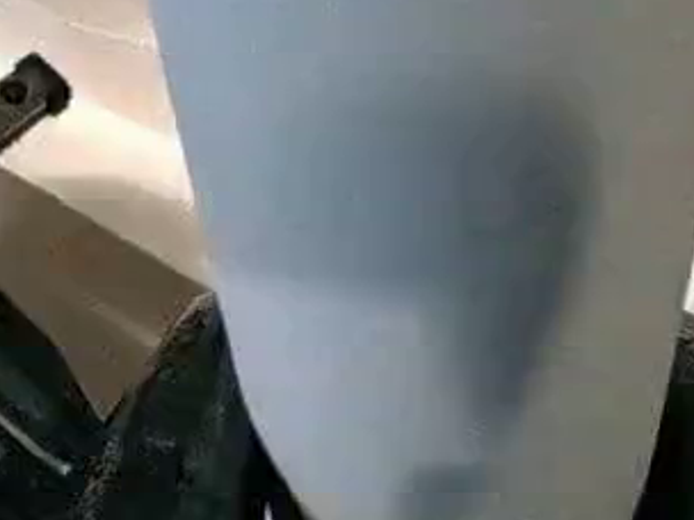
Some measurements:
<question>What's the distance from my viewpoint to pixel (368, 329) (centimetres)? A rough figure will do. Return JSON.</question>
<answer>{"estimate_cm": 6}</answer>
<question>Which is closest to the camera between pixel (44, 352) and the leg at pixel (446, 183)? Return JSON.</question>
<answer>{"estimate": "leg at pixel (446, 183)"}</answer>
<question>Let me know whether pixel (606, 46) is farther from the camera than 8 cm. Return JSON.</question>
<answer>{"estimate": false}</answer>
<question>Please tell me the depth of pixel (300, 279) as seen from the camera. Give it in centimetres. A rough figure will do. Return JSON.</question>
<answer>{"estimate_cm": 6}</answer>
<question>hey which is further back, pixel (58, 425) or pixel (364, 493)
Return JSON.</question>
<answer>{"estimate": "pixel (58, 425)"}</answer>
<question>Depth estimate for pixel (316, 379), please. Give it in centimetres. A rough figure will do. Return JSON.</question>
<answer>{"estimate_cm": 7}</answer>
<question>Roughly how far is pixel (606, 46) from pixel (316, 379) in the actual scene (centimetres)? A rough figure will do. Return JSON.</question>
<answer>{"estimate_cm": 3}</answer>
